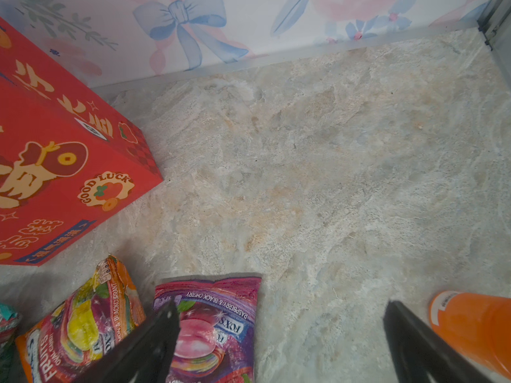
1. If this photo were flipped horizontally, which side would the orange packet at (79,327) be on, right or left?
right
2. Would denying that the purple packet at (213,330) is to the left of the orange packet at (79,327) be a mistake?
no
